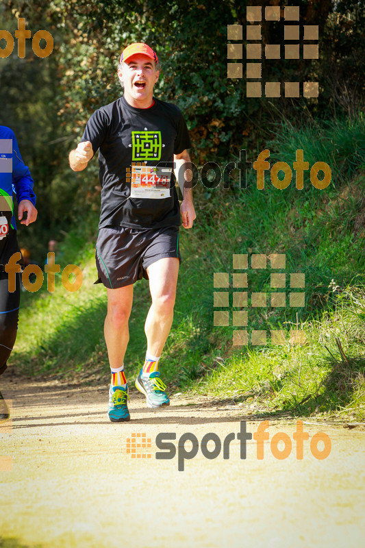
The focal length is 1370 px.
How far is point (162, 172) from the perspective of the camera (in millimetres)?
9469

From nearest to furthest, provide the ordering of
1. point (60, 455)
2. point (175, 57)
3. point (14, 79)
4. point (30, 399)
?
point (60, 455)
point (30, 399)
point (175, 57)
point (14, 79)

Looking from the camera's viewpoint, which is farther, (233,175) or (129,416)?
(233,175)

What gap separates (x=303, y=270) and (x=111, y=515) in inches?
256

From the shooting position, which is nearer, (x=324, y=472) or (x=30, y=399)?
(x=324, y=472)

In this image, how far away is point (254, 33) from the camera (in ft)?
51.3

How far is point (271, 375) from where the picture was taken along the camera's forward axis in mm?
10211

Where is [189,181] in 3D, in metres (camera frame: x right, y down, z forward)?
(0.05, -0.68, 10.00)

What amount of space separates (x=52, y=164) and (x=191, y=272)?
21723 mm

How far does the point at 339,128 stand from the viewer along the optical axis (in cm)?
1428

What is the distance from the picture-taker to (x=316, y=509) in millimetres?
5254

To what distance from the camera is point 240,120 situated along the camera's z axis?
16.6 m

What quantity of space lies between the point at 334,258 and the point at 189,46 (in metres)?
5.02

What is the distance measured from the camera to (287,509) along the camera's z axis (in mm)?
5297

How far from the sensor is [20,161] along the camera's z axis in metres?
10.1

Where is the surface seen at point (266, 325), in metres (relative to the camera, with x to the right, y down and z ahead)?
(0.70, 0.43, 11.48)

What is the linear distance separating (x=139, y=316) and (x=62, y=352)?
255 centimetres

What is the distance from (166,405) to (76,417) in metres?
1.23

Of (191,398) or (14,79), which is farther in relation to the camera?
(14,79)

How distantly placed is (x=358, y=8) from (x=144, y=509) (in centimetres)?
1139

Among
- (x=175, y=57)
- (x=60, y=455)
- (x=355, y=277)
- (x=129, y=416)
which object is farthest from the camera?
(x=175, y=57)

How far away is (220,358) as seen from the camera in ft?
39.0

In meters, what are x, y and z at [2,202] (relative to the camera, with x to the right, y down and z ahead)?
(-1.26, -0.50, 9.55)
